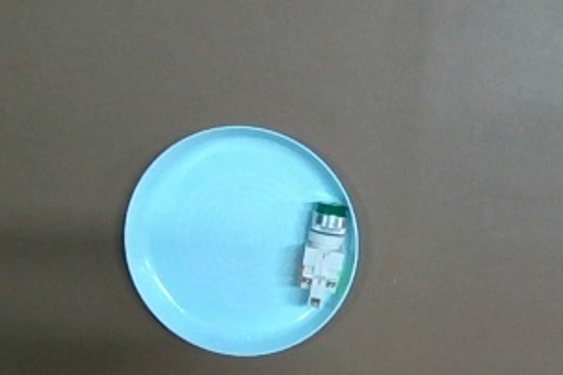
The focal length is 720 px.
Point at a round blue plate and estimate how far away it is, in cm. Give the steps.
Pixel: (216, 225)
Edges: (125, 241), (357, 241)
Apparent size = 357 - 125 = 232 px
Physical size ≈ 18.5 cm
Distance = focal length * physical size / apparent size = 720 * 18.5 / 232 = 57.4 cm
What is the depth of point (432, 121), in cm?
56.4
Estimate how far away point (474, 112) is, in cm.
56.2
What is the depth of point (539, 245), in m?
0.586
